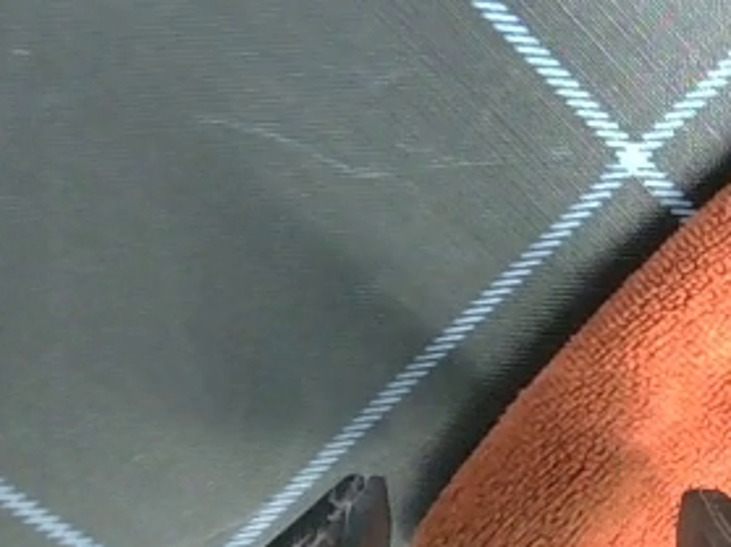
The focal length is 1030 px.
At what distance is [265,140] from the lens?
14.6cm

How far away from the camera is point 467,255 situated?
0.149 metres

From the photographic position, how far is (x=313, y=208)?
14.8cm

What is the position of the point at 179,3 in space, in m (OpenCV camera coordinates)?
(-0.023, -0.034, 0.140)

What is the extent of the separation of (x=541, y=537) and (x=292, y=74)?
7.6cm

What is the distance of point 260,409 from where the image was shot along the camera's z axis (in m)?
0.159

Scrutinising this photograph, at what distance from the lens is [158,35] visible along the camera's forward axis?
0.466ft

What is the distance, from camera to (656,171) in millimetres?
144

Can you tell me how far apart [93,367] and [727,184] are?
96 millimetres

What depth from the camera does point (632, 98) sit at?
0.141 meters

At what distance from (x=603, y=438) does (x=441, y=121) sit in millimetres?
52

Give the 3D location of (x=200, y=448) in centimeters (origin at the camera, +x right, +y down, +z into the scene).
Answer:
(-2.5, 2.7, 16.2)

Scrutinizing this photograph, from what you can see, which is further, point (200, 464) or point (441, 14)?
point (200, 464)

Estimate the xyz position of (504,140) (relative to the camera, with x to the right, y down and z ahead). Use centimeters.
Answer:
(1.9, -1.8, 14.4)

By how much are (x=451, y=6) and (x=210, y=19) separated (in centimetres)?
3.1

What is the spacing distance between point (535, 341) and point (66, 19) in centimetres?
7.6

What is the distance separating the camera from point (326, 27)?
140 millimetres

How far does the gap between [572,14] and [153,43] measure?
5.4cm

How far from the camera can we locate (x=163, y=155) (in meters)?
0.147
